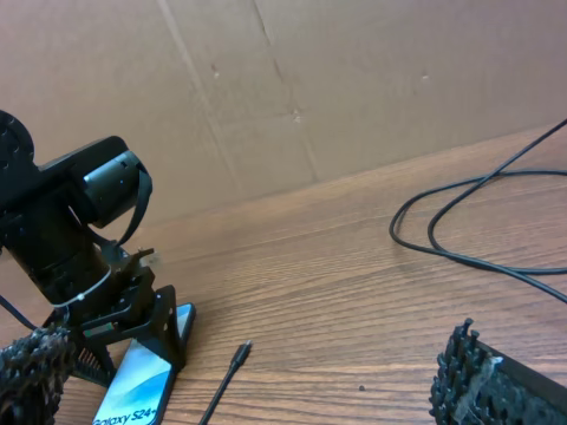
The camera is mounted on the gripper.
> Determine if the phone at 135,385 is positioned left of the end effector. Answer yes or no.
Yes.
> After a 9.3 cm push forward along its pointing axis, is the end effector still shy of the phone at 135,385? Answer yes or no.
Yes.
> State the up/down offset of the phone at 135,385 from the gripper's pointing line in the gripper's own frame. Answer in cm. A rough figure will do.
About 23 cm down.
